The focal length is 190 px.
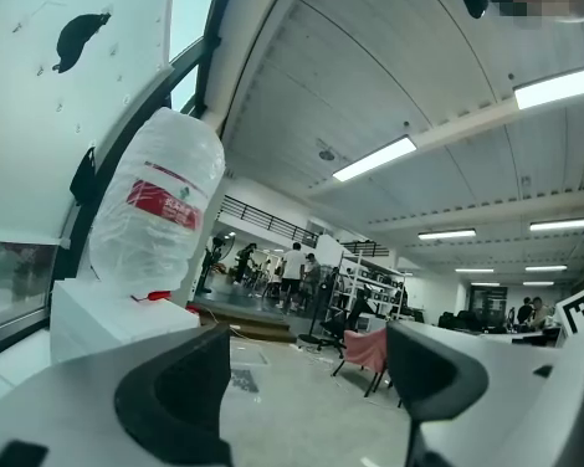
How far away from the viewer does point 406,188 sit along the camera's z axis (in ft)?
8.525

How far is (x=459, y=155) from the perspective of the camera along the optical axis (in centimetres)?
163.8

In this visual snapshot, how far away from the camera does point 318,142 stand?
7.898ft

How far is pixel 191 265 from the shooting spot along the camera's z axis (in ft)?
5.753

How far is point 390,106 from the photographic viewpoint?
1.505 metres

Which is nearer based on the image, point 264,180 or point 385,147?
point 385,147

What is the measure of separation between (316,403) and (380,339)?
863 mm

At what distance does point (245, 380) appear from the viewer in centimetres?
142.1

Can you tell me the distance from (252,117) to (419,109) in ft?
6.688

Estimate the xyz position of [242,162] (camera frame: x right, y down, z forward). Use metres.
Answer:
(-0.903, -1.291, 3.267)

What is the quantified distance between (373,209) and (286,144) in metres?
2.155

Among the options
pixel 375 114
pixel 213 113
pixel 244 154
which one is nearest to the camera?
pixel 375 114

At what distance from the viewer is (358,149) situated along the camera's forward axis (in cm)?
226.7

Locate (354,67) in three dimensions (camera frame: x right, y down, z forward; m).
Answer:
(0.526, -1.493, 1.291)

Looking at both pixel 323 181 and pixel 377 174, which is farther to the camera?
pixel 323 181

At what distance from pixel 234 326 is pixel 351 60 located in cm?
344.1

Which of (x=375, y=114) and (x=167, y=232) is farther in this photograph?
(x=375, y=114)

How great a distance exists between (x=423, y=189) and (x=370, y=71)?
1961 millimetres

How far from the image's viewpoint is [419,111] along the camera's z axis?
1416mm

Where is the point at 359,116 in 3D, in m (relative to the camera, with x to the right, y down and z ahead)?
(0.718, -1.294, 1.770)

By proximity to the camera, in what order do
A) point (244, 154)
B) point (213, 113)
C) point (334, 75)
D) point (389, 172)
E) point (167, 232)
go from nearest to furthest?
point (167, 232) → point (334, 75) → point (213, 113) → point (389, 172) → point (244, 154)

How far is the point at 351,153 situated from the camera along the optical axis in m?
2.388

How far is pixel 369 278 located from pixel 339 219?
148.0 cm
